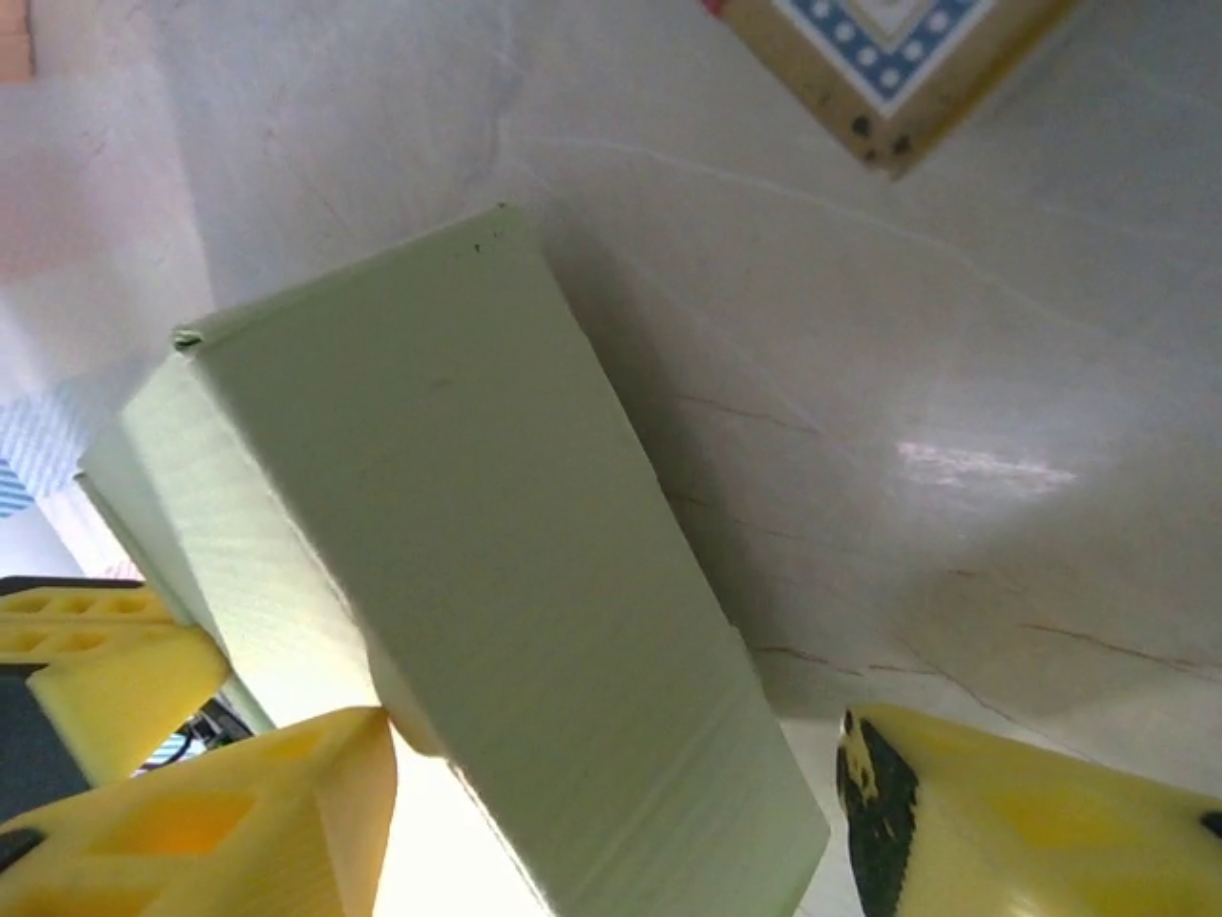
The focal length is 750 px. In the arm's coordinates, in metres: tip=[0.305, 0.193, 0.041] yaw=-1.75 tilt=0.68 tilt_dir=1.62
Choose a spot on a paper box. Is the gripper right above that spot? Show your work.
Paper box: at (388, 453)
Going straight down, the gripper lands at: (614, 744)
Error right in the picture ≈ -0.021 m
Error up in the picture ≈ 0.039 m
Picture right, in the arm's axes = (cos(yaw), sin(yaw)) = (cos(-1.75), sin(-1.75)) = (-0.178, -0.984)
Picture up, in the arm's axes = (-sin(yaw), cos(yaw)) = (0.984, -0.178)
Move = error right × picture right + error up × picture up = -0.021 × (-0.178, -0.984) + 0.039 × (0.984, -0.178) = (0.042, 0.014) m
New position = tip + move = (0.305, 0.193) + (0.042, 0.014) = (0.347, 0.207) m
Distance to move = √(0.042² + 0.014²) = 0.044 m
Lined up (within 0.02 m)? 0.044 ≥ 0.02, so no
